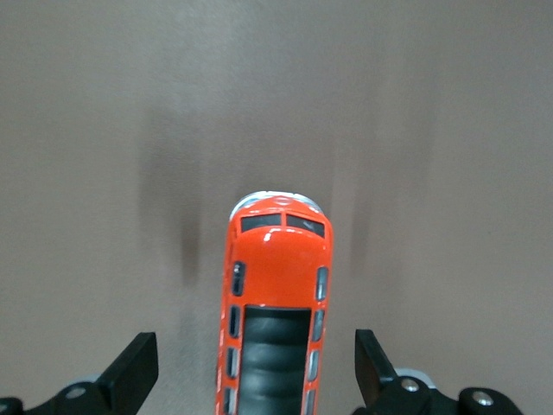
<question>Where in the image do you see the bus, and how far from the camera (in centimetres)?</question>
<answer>(275, 304), 14 centimeters</answer>
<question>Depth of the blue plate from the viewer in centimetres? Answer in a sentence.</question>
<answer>No blue plate in view, so I can't say.</answer>
